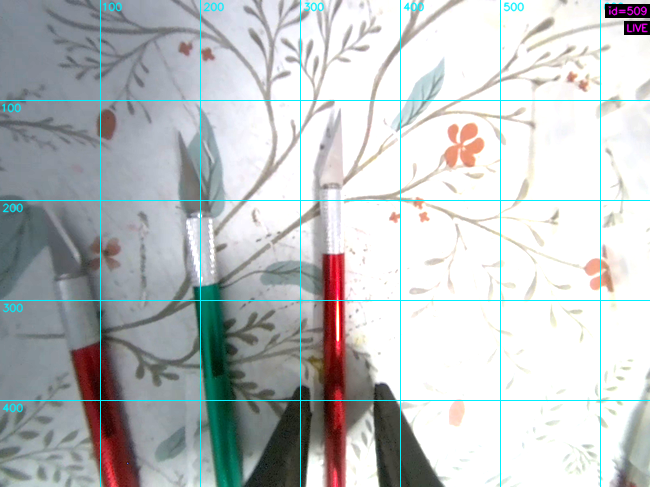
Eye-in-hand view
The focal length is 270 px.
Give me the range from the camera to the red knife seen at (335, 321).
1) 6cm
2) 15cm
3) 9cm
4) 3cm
3)
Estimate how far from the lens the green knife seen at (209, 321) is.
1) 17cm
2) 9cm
2)
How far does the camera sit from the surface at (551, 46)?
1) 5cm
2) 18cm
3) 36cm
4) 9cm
4)
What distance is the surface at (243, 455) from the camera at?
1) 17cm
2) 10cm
2)
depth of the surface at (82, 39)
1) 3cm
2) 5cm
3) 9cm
3)
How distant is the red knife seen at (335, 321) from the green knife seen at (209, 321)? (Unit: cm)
4cm
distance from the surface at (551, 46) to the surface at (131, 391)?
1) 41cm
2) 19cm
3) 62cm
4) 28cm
2)
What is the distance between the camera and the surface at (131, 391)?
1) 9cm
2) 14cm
1)
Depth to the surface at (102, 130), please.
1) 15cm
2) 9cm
2)
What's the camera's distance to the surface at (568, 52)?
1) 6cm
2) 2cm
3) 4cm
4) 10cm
4)
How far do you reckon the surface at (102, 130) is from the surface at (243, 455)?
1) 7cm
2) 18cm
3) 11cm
3)
